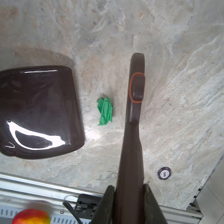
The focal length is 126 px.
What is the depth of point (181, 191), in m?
0.39
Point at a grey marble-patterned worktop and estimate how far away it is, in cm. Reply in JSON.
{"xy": [194, 77], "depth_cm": 28.5}
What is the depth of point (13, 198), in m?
0.32
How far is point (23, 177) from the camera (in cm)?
31.2
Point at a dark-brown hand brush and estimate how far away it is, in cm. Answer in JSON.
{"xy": [134, 100], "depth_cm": 13.6}
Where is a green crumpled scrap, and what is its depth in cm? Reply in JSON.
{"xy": [105, 111], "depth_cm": 27.4}
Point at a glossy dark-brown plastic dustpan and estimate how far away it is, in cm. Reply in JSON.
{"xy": [33, 108], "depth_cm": 23.5}
